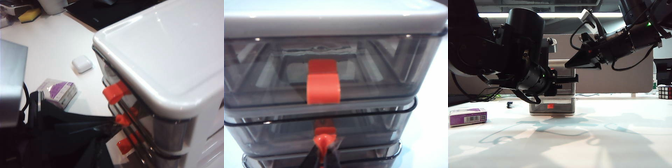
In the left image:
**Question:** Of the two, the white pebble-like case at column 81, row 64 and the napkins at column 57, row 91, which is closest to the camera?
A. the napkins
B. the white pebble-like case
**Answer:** A

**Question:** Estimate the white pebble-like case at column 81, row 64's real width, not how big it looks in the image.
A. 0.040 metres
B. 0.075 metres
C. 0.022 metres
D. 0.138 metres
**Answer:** A

